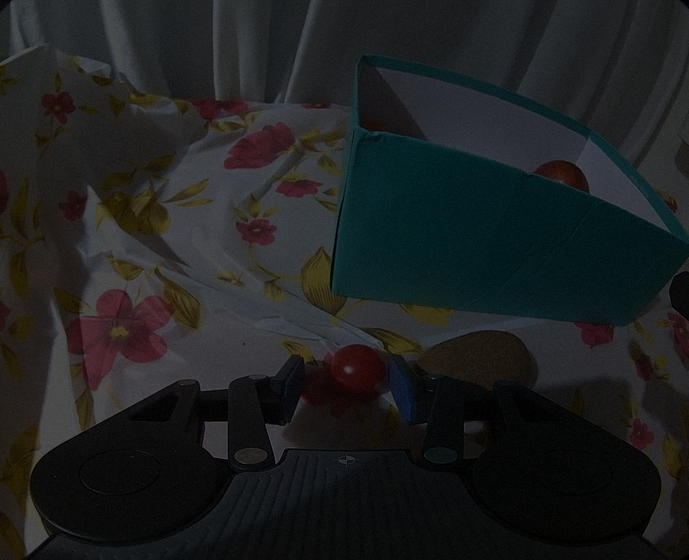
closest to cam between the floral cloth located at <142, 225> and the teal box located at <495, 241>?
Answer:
the teal box
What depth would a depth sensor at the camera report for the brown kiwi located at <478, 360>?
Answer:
14.5 centimeters
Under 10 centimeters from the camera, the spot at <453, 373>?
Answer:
no
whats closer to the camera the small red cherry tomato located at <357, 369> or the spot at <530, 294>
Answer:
the small red cherry tomato located at <357, 369>
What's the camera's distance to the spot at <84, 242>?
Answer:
17.7 centimeters
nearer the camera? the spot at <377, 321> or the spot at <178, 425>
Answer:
the spot at <178, 425>
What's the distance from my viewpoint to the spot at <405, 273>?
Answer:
18.2 centimeters
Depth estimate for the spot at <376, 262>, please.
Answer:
17.7 centimeters
